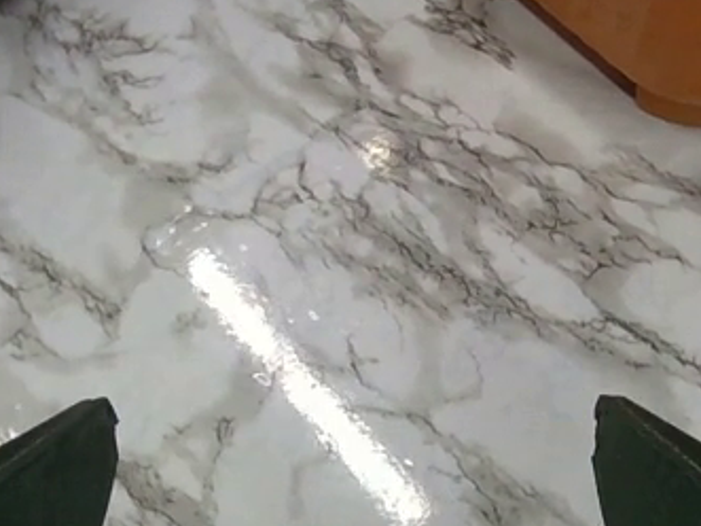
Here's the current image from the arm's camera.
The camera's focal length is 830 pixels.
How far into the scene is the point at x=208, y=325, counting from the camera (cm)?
42.1
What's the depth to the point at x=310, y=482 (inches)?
14.9
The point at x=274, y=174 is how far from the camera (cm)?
46.3
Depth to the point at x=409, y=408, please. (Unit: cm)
39.1
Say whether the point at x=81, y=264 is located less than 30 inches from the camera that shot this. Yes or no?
yes
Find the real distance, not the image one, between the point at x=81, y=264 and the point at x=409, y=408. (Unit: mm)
191
